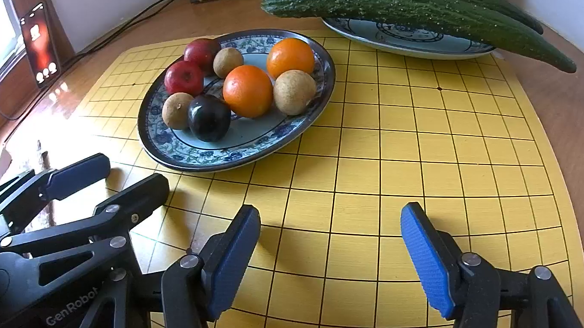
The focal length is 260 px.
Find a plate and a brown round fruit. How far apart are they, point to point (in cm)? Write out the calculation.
Plate: pixel (248, 141), depth ≈ 15.2 cm
Brown round fruit: pixel (293, 88), depth ≈ 14.5 cm
Gap across the image ≈ 4.1 cm
Depth gap = 15.2 - 14.5 = 0.7 cm
Total distance = √(gap across the image² + depth gap²) = √(4.1² + 0.7²) = 4.2 cm
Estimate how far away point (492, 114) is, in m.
0.167
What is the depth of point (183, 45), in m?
0.247
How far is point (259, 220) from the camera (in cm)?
11.7
